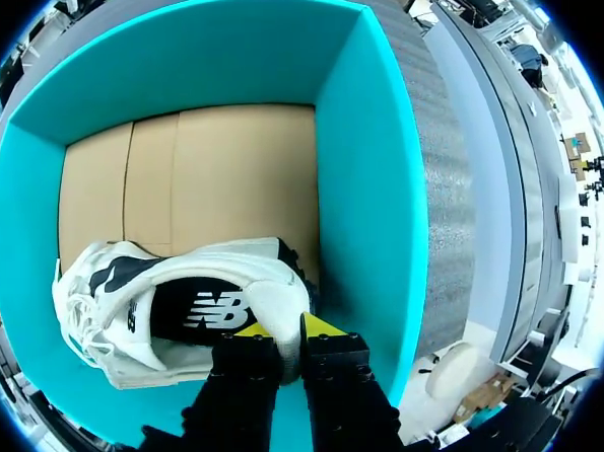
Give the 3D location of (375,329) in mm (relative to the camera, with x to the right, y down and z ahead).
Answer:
(41, 57, 103)

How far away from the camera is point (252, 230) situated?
192mm

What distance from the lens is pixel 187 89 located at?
0.483 ft

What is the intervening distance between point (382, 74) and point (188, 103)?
186 mm

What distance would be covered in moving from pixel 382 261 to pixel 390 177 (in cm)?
4.1

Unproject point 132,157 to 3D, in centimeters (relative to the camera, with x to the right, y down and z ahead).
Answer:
(-18.2, -7.7, 17.0)

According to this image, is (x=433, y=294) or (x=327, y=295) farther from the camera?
(x=433, y=294)

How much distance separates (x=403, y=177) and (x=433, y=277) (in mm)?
223

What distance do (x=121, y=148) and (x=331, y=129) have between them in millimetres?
228

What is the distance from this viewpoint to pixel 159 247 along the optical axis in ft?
0.574

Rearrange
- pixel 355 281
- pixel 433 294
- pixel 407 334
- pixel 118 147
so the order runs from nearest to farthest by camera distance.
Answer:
pixel 407 334, pixel 355 281, pixel 118 147, pixel 433 294

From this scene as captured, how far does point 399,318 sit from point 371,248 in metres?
0.041

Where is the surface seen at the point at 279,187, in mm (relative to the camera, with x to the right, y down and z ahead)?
(-21, -36, 197)

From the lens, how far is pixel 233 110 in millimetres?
191

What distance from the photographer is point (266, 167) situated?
0.196 metres

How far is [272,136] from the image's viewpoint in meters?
0.197

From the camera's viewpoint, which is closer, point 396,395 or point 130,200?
point 396,395

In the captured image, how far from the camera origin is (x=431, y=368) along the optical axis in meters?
0.758

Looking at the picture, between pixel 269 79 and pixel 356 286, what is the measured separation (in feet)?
0.588

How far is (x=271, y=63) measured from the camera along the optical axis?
0.433 feet

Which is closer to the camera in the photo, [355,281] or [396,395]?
[396,395]

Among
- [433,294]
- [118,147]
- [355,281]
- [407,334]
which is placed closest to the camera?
[407,334]

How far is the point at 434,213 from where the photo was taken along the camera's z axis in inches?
9.47
